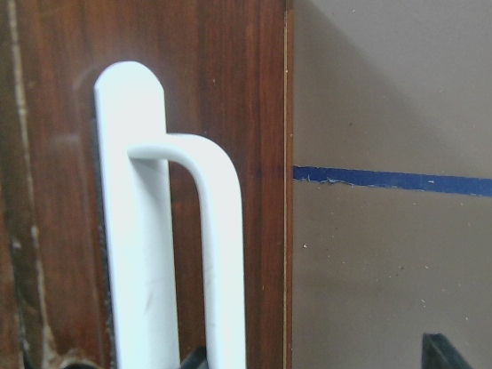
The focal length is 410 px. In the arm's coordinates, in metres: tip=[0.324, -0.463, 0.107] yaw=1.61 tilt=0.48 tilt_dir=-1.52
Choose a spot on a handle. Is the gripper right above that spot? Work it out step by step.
Handle: pixel (137, 149)
Spot straight below the gripper: (389, 272)
Error right in the image ≈ -0.039 m
Error up in the image ≈ 0.079 m
Image right, in the arm's axes = (cos(yaw), sin(yaw)) = (cos(1.61), sin(1.61)) = (-0.039, 0.999)
Image up, in the arm's axes = (-sin(yaw), cos(yaw)) = (-0.999, -0.039)
Move = error right × image right + error up × image up = -0.039 × (-0.039, 0.999) + 0.079 × (-0.999, -0.039) = (-0.077, -0.042) m
New position = tip + move = (0.324, -0.463) + (-0.077, -0.042) = (0.247, -0.505) m
Length of the move = √((-0.077)² + (-0.042)²) = 0.088 m
Lined up (within 0.02 m)? 0.088 ≥ 0.02, so no
